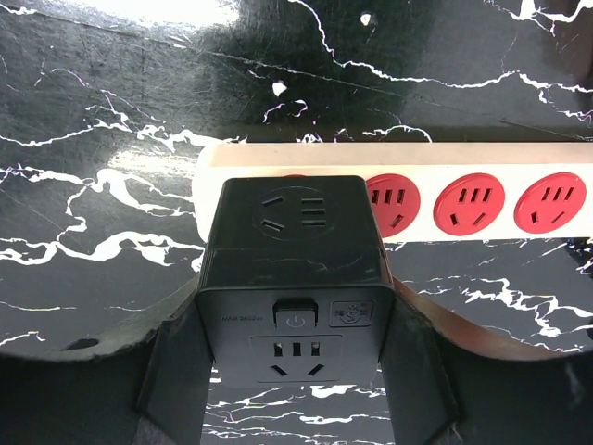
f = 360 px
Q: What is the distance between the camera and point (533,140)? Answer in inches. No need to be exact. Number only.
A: 8
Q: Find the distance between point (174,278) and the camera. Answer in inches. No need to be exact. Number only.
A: 9
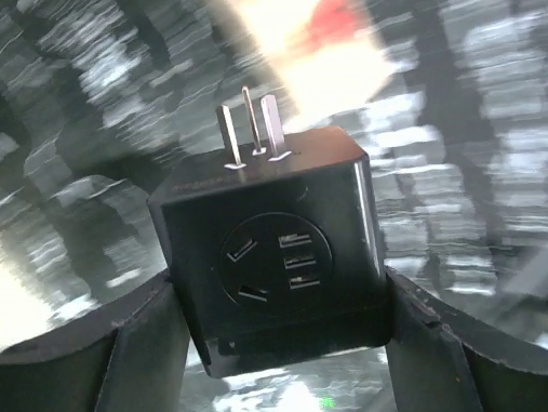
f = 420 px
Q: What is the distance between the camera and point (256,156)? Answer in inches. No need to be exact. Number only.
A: 5
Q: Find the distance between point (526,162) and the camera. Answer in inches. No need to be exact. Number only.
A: 17
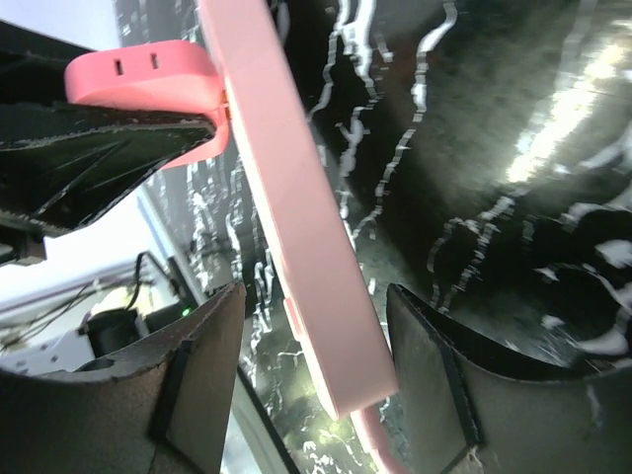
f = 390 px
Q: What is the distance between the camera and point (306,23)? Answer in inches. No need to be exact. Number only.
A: 7
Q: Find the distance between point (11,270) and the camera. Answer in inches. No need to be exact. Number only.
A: 28
